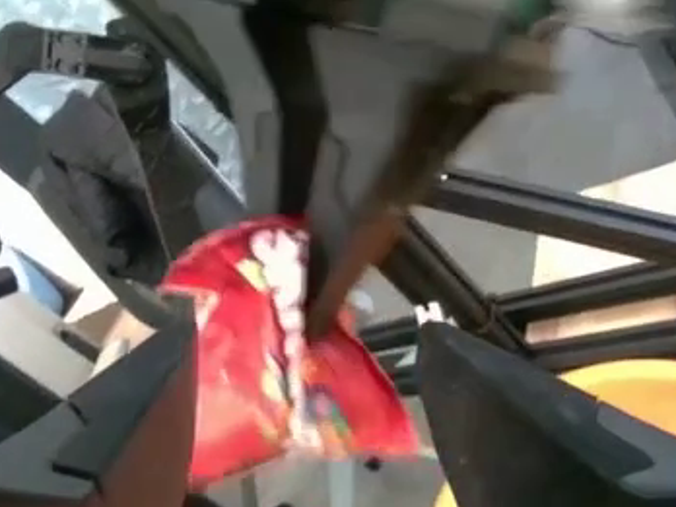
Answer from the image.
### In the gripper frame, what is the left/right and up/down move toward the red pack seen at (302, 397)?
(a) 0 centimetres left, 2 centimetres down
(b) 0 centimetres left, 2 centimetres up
(a) 0 centimetres left, 2 centimetres down

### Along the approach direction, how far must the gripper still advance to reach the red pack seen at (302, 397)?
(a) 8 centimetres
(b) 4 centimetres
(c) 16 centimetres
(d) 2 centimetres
(d) 2 centimetres

